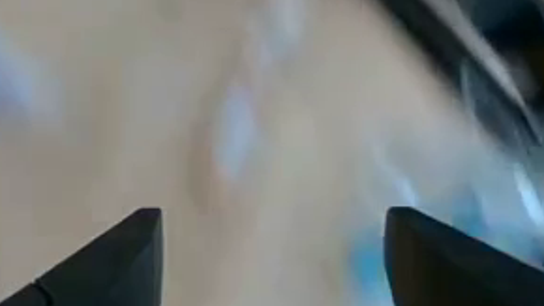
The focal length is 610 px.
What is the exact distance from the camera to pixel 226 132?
308mm

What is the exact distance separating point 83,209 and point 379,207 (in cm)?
21.4

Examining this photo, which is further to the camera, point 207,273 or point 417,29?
point 417,29

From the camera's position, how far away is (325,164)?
365mm

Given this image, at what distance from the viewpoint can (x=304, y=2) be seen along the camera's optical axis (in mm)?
451

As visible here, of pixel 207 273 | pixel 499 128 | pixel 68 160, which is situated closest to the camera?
pixel 68 160

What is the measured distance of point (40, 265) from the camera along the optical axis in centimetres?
20.0

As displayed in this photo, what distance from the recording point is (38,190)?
0.212m

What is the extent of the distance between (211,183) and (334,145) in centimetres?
12.3

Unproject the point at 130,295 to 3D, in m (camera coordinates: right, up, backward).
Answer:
(-0.019, -0.019, -0.080)

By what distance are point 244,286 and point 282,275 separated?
27 millimetres

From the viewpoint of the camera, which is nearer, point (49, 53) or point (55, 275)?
point (55, 275)

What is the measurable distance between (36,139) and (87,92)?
0.038 m

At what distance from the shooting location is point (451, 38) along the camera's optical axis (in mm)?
610

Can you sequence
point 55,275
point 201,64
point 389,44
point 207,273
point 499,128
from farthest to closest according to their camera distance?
point 499,128 > point 389,44 > point 201,64 > point 207,273 > point 55,275

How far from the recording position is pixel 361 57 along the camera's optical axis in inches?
18.89

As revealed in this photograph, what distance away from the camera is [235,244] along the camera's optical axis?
275 mm

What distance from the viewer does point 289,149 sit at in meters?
0.343

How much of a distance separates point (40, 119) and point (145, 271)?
0.159 metres

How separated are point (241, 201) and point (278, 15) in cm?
16.5

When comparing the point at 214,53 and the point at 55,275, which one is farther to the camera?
the point at 214,53

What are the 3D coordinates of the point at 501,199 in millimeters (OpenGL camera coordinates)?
(101, -20, -280)

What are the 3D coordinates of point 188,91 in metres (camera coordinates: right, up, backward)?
(-0.042, 0.031, -0.302)
